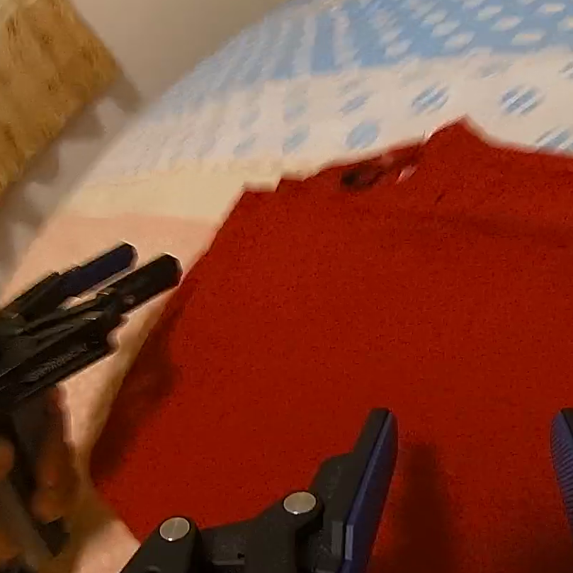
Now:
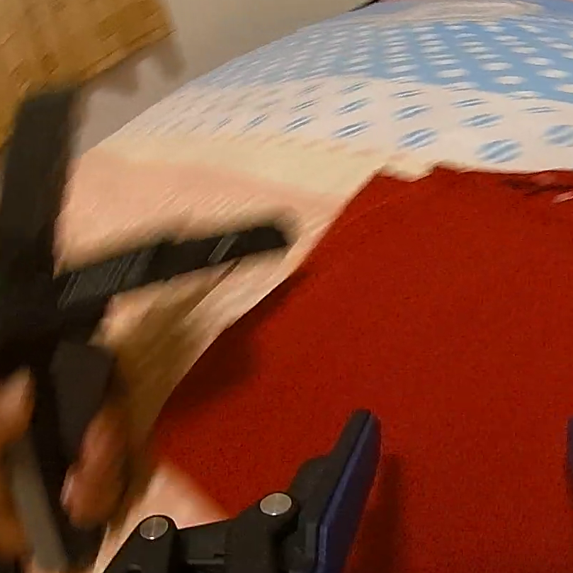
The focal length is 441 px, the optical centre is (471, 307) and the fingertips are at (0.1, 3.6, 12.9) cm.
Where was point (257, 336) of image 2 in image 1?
[160, 369]
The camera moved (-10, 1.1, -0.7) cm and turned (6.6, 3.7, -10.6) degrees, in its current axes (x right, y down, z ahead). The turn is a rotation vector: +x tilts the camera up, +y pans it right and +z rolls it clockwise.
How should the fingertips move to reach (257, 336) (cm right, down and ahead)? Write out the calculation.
Same point in image 1: (160, 369)
Lens distortion: too large to triangulate
Estimated depth ≈ 18.9 cm
Right of the camera ≈ -10.0 cm
Down from the camera ≈ 1.4 cm
From the fingertips = (right, down, depth) - fingertips = (-10.0, 1.4, 18.9) - (0.1, 3.6, 12.9) = (-10.1, -2.2, 6.0) cm
Would closing now pinch that exact spot? no
